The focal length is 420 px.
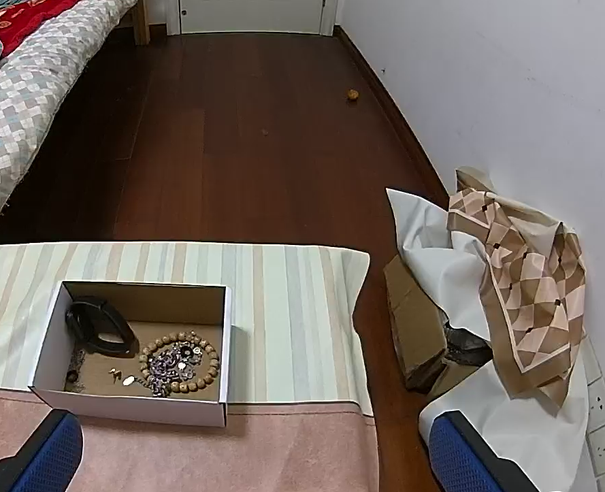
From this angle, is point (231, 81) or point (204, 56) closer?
point (231, 81)

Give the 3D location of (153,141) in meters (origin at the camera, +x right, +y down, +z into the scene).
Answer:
(-0.513, -0.379, 1.383)

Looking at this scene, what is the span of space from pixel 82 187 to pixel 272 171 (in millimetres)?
611

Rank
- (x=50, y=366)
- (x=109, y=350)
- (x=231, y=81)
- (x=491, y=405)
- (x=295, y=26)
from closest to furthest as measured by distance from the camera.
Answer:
(x=50, y=366)
(x=109, y=350)
(x=491, y=405)
(x=231, y=81)
(x=295, y=26)

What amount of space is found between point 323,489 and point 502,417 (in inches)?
19.74

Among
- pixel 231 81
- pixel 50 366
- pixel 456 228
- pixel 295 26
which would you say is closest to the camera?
pixel 50 366

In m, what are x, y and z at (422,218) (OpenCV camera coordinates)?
(0.280, -0.067, 0.948)

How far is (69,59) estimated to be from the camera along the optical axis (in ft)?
3.009

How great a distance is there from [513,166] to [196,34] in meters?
1.902

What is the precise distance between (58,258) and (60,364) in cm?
17.0

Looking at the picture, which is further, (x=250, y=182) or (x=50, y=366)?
(x=250, y=182)

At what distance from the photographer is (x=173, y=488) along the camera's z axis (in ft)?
1.062

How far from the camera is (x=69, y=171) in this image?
4.057 feet

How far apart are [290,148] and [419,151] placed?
17.86 inches

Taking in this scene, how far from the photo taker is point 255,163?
1356 mm

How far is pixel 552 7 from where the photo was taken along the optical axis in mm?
671

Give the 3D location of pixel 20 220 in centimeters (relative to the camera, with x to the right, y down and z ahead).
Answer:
(-84.5, -10.2, 106.6)

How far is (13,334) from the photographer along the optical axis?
1.278ft

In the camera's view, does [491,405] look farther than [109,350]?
Yes

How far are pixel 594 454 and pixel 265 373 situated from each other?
0.684m

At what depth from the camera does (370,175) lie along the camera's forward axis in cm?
139.3

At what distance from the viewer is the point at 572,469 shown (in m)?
0.583

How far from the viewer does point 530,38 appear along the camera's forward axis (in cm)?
76.9
